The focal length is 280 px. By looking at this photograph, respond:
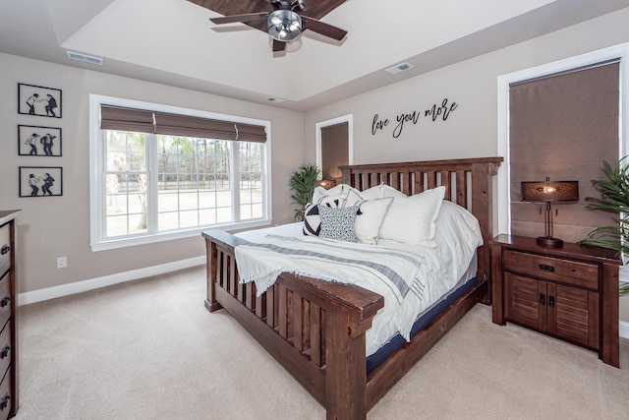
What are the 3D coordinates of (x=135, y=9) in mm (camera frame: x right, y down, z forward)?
(-1786, -1996, 2818)

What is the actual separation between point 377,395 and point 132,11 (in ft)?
12.8

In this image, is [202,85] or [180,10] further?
[202,85]

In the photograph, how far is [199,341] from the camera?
2.24 m

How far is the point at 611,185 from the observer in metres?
2.05

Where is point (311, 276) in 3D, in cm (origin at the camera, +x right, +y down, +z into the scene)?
(-2, 38, 159)

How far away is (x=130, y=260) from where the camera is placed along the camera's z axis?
3635mm

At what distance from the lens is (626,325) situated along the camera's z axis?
2.25 metres

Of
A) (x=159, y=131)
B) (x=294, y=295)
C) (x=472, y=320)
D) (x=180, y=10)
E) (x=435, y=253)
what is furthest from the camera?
(x=159, y=131)

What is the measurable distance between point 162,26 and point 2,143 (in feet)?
6.55

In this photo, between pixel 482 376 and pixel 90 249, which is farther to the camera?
pixel 90 249

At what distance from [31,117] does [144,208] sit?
1433 millimetres

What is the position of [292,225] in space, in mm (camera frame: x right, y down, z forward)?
(-245, 174, 3139)

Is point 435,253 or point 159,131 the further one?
point 159,131

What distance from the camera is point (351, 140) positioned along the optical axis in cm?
436

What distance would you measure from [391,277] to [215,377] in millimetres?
1313

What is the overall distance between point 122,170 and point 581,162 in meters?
4.88

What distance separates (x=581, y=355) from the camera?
2.02 metres

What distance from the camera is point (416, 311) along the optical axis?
5.57ft

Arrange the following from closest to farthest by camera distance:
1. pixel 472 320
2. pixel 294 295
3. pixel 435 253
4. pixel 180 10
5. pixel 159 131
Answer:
1. pixel 294 295
2. pixel 435 253
3. pixel 472 320
4. pixel 180 10
5. pixel 159 131

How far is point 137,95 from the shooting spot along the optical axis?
355cm

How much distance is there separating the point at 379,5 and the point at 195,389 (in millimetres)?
3741

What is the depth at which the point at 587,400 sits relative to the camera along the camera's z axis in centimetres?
162
